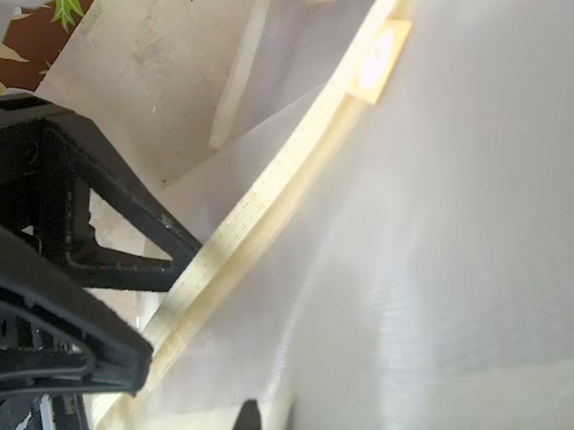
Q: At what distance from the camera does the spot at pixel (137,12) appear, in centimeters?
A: 38.1 centimeters
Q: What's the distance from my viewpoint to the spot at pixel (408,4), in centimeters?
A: 14.7 centimeters
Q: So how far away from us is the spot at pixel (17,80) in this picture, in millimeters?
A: 518 millimeters
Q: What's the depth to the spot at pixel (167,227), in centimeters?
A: 14.0 centimeters
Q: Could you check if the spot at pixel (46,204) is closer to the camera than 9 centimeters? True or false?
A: false
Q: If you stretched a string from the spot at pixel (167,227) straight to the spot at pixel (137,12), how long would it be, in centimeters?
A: 32.8 centimeters
